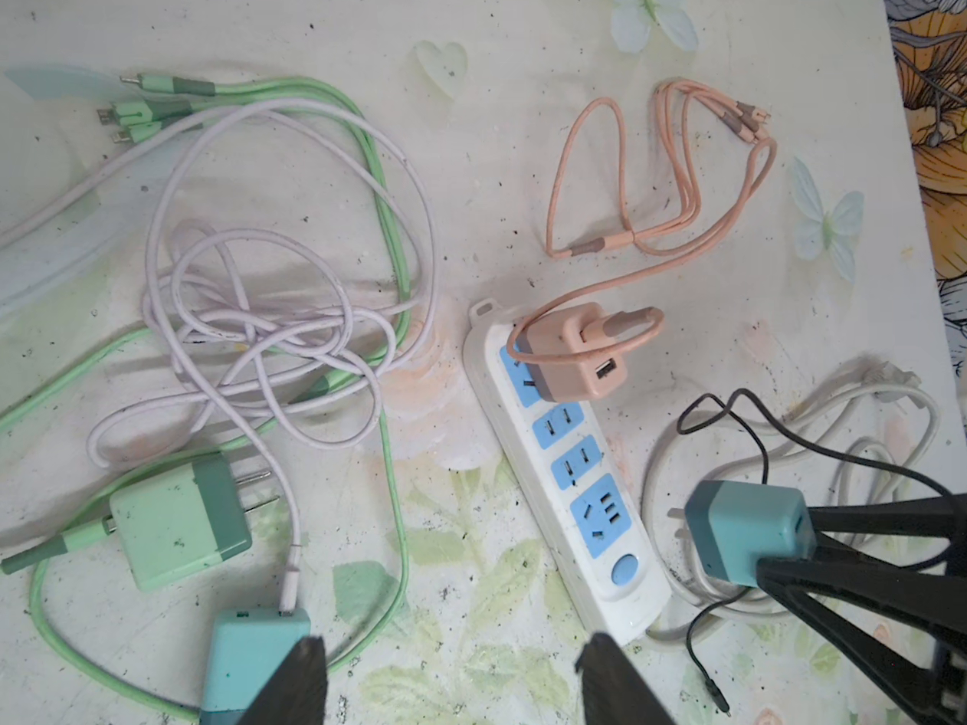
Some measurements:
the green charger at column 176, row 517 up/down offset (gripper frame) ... down 2.2 inches
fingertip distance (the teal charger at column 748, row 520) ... 7.2 inches
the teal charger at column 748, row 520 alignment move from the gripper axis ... right 5.1 inches / down 2.6 inches
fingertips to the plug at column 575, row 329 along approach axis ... 6.4 inches
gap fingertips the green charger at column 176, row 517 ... 6.4 inches
